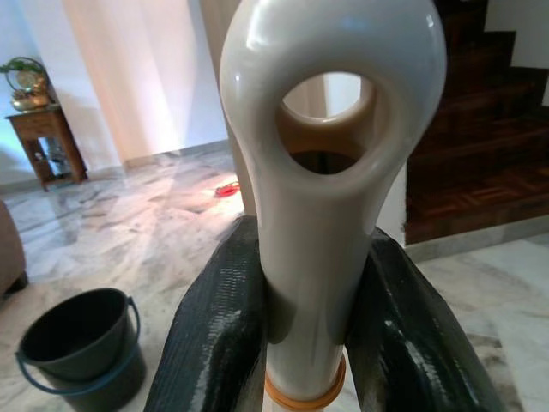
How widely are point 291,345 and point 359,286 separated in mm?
21

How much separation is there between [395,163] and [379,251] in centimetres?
2.2

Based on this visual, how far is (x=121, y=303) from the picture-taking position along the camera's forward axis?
39.66 inches

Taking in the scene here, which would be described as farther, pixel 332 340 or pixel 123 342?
pixel 123 342

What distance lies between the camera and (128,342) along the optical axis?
0.937 metres

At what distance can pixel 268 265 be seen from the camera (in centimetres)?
6.5

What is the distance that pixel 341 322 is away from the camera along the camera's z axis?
75mm

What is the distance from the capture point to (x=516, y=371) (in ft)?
2.876

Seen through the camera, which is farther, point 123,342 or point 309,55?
point 123,342

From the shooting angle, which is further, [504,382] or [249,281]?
[504,382]

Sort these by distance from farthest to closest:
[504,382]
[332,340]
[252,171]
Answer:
[504,382] > [332,340] > [252,171]

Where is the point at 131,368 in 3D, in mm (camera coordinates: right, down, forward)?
(-395, 454, 953)

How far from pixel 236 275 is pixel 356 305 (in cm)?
2.9

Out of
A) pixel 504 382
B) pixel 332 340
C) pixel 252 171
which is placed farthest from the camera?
pixel 504 382

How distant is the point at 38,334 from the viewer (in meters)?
0.941

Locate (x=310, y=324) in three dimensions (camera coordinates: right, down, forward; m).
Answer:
(0.007, 0.025, 0.072)

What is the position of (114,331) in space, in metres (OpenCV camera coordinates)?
(-0.411, 0.328, 0.887)

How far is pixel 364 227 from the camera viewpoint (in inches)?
2.34

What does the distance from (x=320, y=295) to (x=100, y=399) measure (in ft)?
3.527

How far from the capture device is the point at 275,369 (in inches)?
3.46

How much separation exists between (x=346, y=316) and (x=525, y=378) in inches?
42.16

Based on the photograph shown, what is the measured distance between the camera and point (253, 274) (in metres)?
0.064

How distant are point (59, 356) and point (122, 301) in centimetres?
22.8
